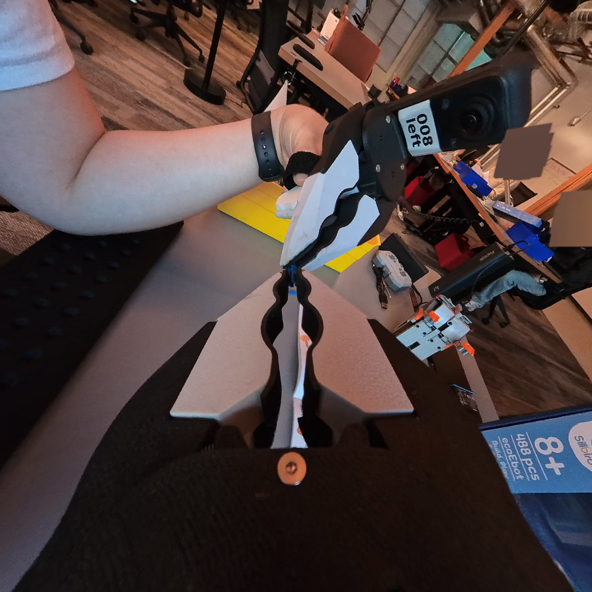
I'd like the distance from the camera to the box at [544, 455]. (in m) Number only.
0.238
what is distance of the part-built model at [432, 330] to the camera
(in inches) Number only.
15.8
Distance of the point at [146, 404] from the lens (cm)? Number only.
6.7
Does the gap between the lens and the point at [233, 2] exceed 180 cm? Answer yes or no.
Yes
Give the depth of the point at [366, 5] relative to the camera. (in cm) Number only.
489.7
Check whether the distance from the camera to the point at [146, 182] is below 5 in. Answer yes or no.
No
